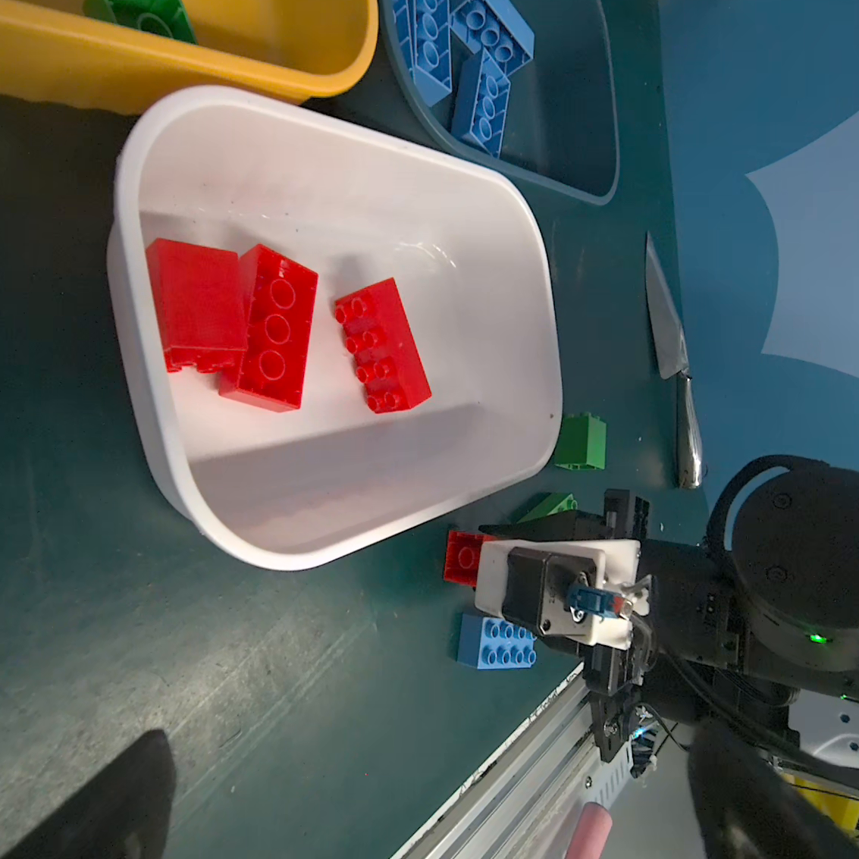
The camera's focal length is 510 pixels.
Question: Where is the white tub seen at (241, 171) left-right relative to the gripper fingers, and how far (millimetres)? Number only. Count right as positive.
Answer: -77

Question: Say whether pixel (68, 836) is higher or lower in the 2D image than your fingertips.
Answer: lower

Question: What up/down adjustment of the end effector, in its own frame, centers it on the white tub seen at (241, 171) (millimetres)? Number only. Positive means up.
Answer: +90

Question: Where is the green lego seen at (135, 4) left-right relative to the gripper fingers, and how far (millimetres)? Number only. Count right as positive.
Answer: -110

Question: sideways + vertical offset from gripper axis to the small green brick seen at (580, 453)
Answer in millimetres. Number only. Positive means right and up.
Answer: +129, -105

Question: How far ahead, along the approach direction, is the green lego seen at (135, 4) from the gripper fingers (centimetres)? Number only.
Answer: 18.8

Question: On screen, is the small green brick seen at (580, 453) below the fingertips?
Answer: no

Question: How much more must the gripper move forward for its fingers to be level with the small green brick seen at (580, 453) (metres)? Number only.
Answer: 0.317

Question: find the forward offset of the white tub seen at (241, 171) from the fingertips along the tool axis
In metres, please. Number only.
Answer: 0.180

